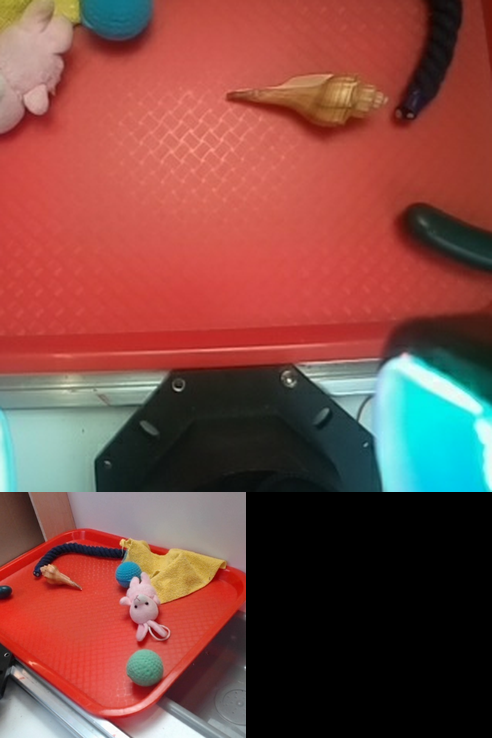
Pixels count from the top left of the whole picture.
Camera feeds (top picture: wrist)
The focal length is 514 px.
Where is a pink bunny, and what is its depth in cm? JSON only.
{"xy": [2, 92], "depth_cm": 26.7}
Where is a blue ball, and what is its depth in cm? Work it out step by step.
Location: (117, 1)
Endpoints: (81, 3), (153, 3)
Size in pixels = 153 - 81 = 72 px
Physical size ~ 3.8 cm
Distance = focal length * physical size / size in pixels = 514 * 3.8 / 72 = 27.1 cm
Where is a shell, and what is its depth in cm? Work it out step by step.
Location: (323, 100)
Endpoints: (307, 75), (307, 120)
Size in pixels = 120 - 75 = 45 px
Physical size ~ 2.5 cm
Distance = focal length * physical size / size in pixels = 514 * 2.5 / 45 = 28.6 cm
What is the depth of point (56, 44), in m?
0.275
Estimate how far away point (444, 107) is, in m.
0.300
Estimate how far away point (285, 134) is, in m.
0.295
